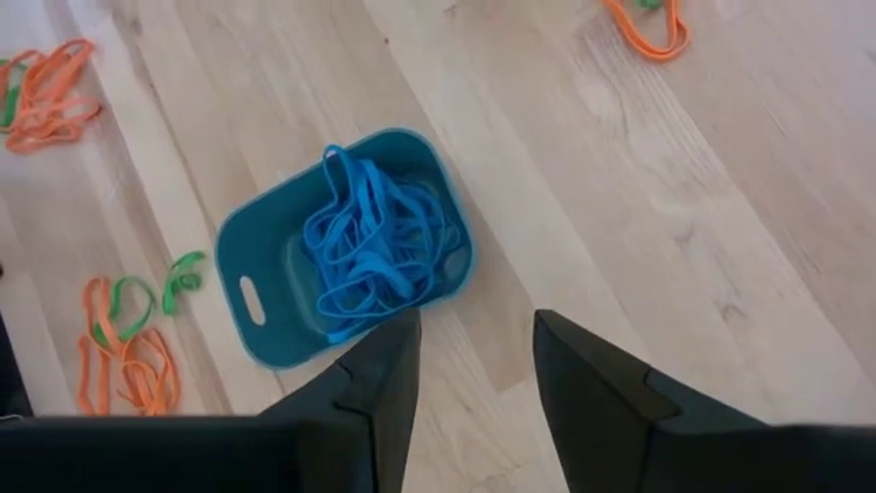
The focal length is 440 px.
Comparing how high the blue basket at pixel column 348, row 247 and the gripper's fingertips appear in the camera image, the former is higher.
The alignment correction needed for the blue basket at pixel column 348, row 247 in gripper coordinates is 0.07 m left and 0.05 m down.
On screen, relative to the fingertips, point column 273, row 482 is lower.
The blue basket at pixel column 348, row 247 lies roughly 0.20 m from the fingertips.
